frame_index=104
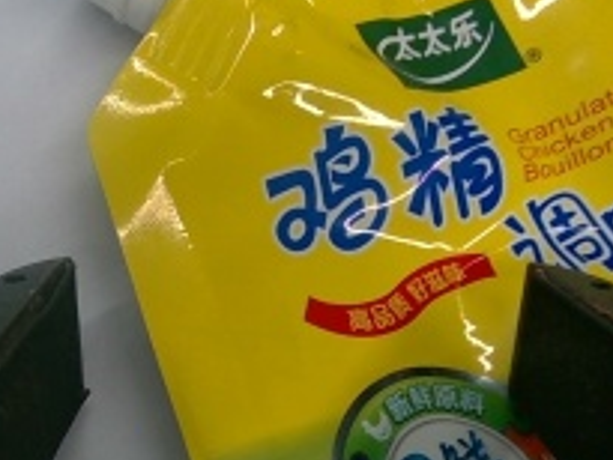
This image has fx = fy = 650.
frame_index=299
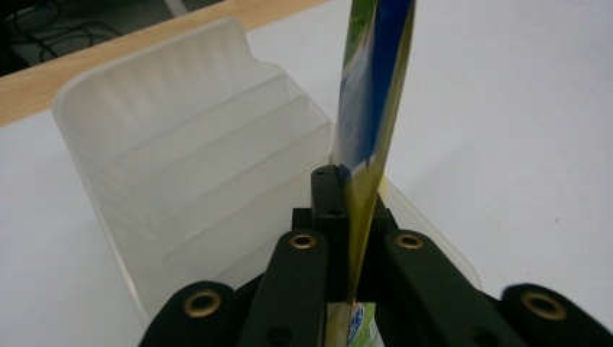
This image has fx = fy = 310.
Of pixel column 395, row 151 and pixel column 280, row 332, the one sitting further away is pixel column 395, row 151.
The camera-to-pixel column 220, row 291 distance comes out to 2.4 inches.
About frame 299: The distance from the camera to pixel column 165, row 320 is 2.1 inches.
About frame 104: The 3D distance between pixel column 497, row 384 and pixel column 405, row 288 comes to 1.0 inches.
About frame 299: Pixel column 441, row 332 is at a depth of 2.0 inches.
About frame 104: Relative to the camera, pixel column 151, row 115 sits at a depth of 5.3 inches.
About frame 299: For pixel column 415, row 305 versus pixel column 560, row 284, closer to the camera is pixel column 415, row 305.
